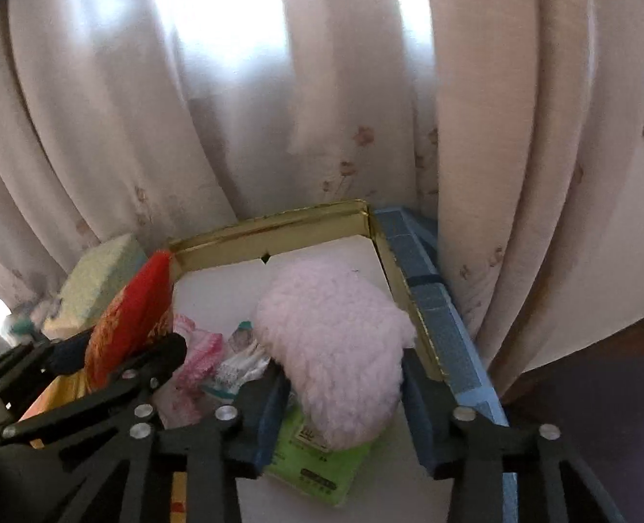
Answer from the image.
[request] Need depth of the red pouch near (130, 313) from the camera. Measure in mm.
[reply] around 124 mm
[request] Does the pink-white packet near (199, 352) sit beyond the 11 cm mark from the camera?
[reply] yes
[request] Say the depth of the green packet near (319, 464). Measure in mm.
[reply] around 115 mm
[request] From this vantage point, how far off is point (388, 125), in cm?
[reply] around 23.0 cm
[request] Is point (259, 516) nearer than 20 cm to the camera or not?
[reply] yes
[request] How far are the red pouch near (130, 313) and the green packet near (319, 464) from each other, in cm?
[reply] around 11.5 cm
